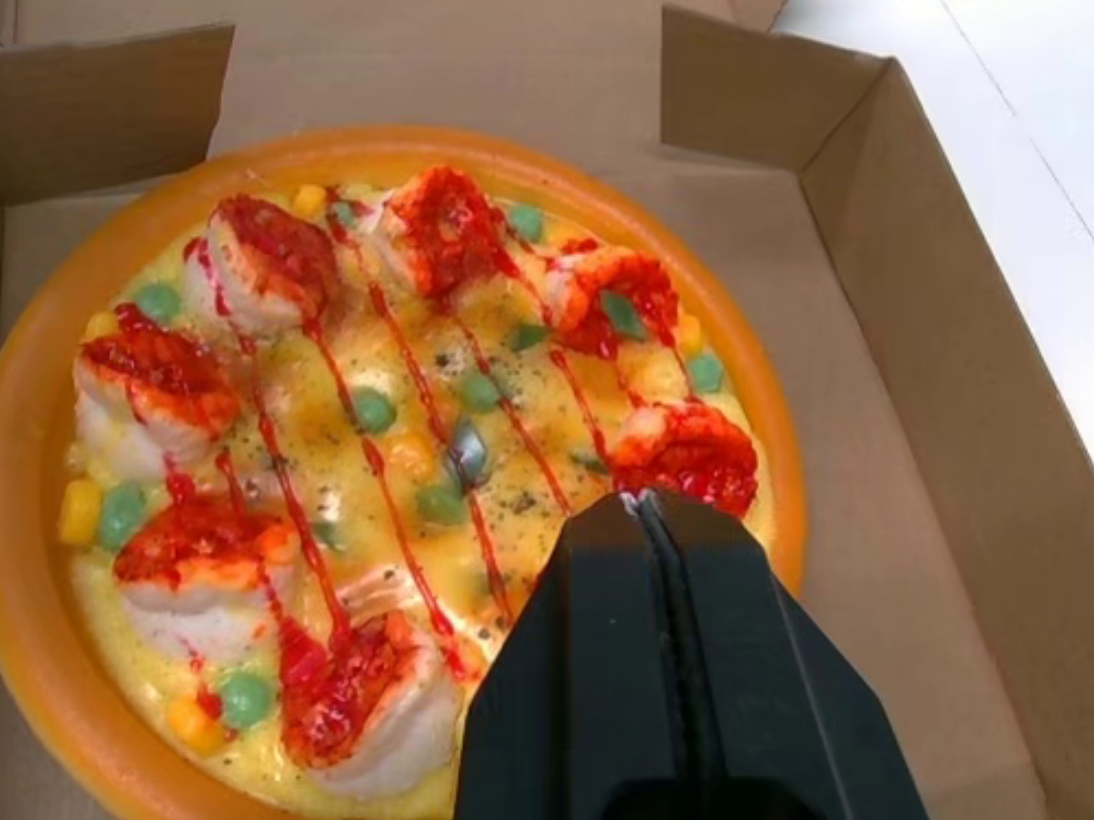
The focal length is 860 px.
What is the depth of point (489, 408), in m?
0.187
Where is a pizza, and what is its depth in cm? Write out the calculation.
Location: (360, 391)
Endpoints: (121, 689), (634, 250)
Size in the image = √((634 − 121)² + (689 − 250)²) = 675 px
Real size ≈ 13.3 cm
Distance = focal length × real size / size in the image = 860 × 13.3 / 675 = 16.9 cm
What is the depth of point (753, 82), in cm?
22.2
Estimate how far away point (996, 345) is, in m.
0.192
